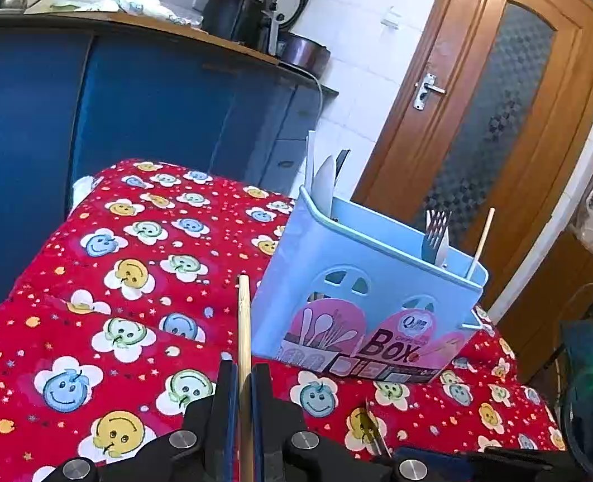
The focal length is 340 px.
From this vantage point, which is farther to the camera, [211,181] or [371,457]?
[211,181]

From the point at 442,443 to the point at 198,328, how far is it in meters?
0.21

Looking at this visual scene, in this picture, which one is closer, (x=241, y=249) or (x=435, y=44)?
(x=241, y=249)

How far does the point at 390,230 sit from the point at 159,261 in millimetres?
189

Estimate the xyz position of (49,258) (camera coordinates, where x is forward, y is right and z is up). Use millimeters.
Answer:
(224, -196, -9)

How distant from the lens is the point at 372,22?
1.34 m

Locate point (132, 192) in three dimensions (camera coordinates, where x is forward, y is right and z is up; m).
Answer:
(0.352, -0.180, 0.058)

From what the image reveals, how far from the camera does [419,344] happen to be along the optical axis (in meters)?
0.25

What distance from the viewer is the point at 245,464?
90 mm

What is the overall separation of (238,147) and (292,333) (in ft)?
3.04

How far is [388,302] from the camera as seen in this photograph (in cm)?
22.0

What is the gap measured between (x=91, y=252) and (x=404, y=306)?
241mm

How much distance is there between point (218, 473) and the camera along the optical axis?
6.2cm

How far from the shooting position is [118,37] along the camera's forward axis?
1.515 ft

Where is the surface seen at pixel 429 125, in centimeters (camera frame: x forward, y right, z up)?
(137.9, 58.8, 51.0)

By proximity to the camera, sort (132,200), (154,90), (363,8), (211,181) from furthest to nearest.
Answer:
(363,8), (154,90), (211,181), (132,200)

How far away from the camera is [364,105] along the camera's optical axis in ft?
4.87

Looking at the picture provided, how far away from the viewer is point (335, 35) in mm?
1421

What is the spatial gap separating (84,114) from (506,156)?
59.98 inches

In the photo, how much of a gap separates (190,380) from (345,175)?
1.51m

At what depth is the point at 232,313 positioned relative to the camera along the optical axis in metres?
0.28

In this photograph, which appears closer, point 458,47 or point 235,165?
point 235,165

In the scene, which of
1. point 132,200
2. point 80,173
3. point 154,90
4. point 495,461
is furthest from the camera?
point 154,90
